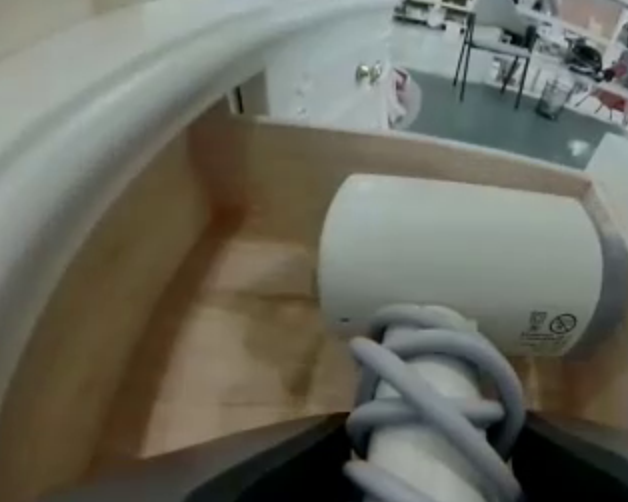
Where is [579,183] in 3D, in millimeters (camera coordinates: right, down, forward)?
(147, -44, 126)

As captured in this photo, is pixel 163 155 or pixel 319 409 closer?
pixel 319 409

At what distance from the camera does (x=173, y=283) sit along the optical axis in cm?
21.0

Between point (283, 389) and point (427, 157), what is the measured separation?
0.147m

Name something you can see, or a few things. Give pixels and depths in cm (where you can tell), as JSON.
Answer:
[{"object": "open wooden drawer", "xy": [117, 339]}, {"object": "white hair dryer", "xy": [463, 265], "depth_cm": 9.2}, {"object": "handle", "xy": [431, 499]}]

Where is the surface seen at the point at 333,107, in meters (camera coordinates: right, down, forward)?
(0.013, -0.145, 0.299)

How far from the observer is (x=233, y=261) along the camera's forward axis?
0.711 ft

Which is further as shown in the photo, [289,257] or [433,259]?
[289,257]

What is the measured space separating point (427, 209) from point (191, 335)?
0.512 feet

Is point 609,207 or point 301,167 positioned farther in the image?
point 301,167

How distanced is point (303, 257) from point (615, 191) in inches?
7.87

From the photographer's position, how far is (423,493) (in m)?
0.055

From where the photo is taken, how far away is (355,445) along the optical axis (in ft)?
0.273

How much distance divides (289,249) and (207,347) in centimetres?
8.2

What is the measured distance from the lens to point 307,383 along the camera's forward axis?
0.155m

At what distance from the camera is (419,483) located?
0.057 metres

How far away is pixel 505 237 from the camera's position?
8.8 cm

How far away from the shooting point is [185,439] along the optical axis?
14.5 centimetres
